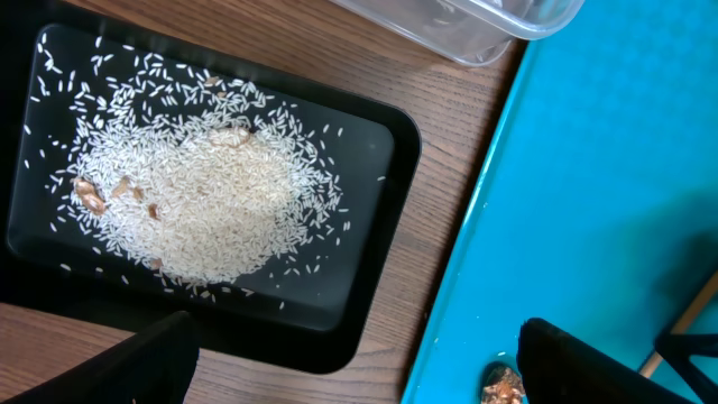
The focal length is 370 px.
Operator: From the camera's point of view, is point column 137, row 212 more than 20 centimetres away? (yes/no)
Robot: yes
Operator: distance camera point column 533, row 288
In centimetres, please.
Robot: 28.9 centimetres
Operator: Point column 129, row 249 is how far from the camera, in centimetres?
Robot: 26.1 centimetres
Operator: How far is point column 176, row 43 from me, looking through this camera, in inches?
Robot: 9.2 inches
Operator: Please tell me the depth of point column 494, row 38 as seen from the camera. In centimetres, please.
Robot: 24.4 centimetres
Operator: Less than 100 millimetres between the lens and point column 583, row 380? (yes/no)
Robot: yes
